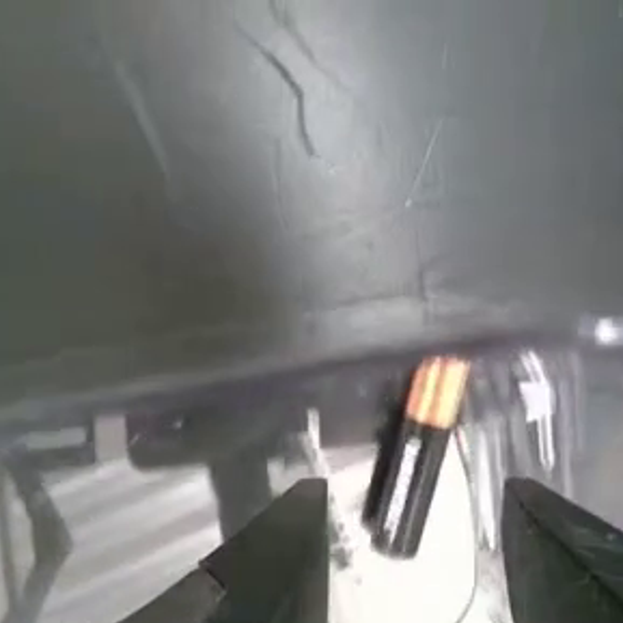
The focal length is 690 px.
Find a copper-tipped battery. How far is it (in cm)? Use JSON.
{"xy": [406, 473], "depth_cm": 15.2}
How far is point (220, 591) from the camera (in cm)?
6.8
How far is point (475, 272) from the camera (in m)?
0.152
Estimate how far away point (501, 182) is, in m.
0.148
